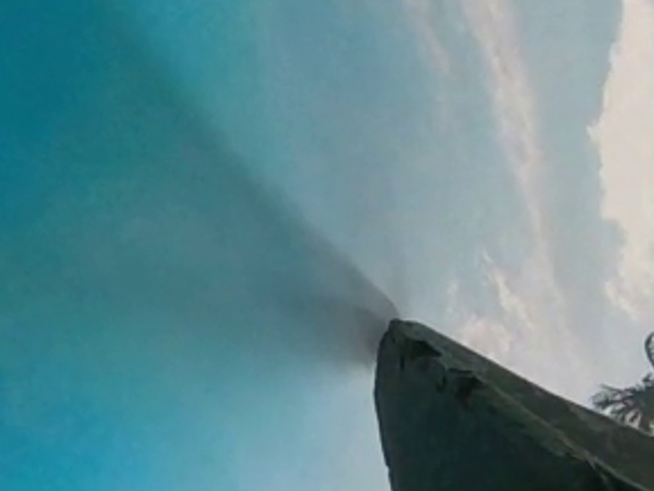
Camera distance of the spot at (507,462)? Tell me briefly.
Looks like 106 mm.

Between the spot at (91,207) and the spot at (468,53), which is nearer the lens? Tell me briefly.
Closer: the spot at (91,207)

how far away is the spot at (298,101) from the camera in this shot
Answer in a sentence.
I'd say 185 mm.

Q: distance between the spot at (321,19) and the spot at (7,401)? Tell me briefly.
Best guess: 90 mm.

